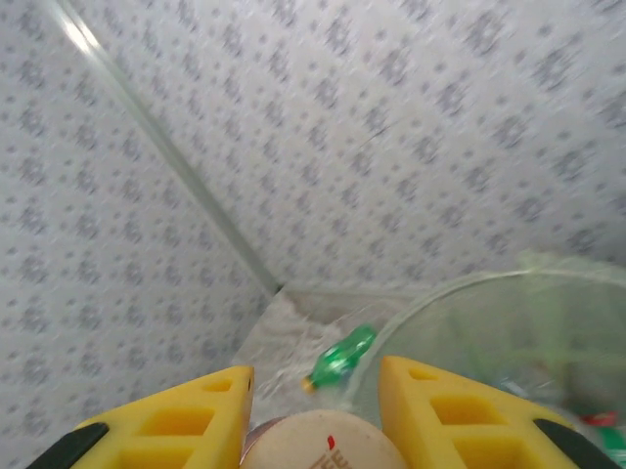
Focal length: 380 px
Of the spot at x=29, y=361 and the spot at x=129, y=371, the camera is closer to the spot at x=29, y=361.
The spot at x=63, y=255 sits 694 mm from the camera.
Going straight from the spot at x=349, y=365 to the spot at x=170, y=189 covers 547 mm.
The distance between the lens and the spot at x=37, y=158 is 672 mm.
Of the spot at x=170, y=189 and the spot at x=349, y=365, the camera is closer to the spot at x=349, y=365.
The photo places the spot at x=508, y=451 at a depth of 58 mm.
